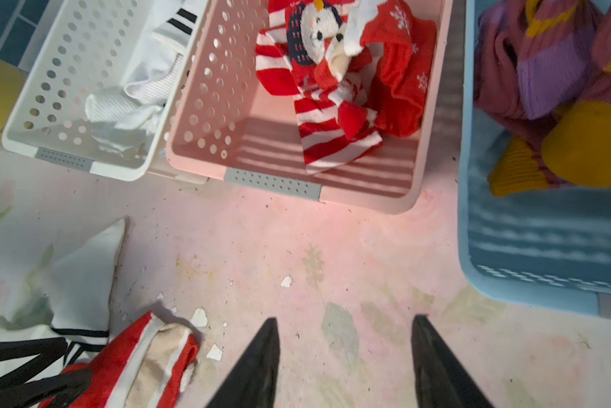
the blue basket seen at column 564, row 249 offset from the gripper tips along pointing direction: 11.1 cm
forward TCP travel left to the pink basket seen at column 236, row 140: 22.4 cm
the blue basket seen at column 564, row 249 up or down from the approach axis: down
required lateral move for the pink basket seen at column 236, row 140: left
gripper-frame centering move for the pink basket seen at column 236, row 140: 11.3 cm to the left, then 2.5 cm down
